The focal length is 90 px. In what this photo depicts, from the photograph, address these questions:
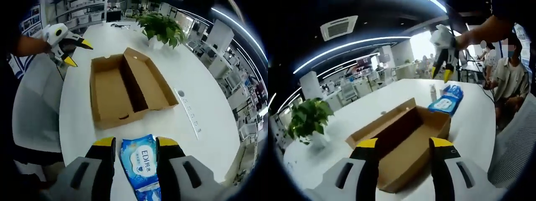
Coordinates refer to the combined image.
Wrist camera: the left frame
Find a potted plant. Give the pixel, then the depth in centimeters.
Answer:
(161, 25), 40.4 centimeters

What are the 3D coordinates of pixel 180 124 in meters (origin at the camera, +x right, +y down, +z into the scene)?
(0.195, 0.110, 0.328)

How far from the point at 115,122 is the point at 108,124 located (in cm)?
2.6

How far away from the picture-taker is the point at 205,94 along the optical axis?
444mm

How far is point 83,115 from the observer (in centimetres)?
30.3

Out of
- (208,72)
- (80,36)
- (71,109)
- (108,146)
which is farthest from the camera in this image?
(208,72)

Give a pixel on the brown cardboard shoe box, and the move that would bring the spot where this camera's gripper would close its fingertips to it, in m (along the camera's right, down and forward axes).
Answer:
(110, 94), offset (-0.114, -0.073, 0.231)

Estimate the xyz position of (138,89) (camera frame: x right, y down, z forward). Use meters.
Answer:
(0.013, -0.032, 0.300)

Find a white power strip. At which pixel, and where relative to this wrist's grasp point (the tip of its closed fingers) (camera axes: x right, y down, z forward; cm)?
[188, 112], offset (24.8, 0.9, 23.5)

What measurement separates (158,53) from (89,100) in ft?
1.85

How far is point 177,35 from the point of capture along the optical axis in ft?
1.49

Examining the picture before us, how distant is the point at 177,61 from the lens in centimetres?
57.2

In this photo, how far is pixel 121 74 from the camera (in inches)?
16.66

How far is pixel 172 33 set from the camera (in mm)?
409

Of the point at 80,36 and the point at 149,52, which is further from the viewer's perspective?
the point at 149,52

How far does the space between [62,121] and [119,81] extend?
319 millimetres

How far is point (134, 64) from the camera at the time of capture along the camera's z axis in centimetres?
37.4

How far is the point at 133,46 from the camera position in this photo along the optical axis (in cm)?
59.9

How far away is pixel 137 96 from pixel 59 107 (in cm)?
38.6

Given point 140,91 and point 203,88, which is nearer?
point 140,91

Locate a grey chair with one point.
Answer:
(35, 113)
